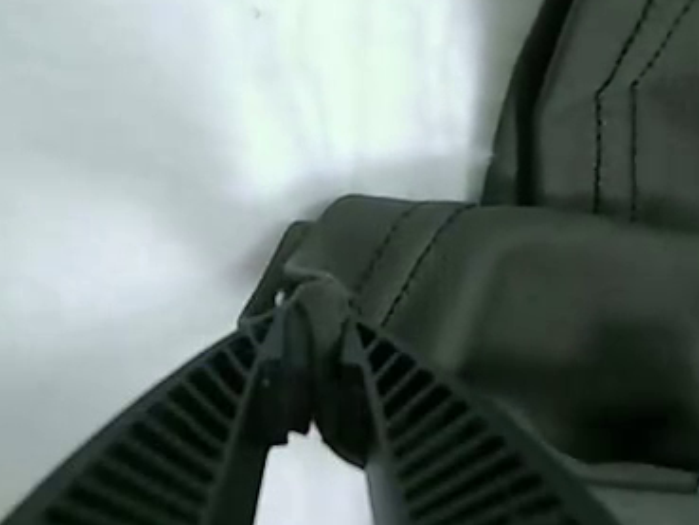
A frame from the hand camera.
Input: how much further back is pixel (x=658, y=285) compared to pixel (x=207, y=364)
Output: about 3.5 cm
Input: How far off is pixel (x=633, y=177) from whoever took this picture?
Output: about 14.1 cm
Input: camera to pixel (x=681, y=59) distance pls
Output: about 13.2 cm
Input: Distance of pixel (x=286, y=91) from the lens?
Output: about 14.1 cm
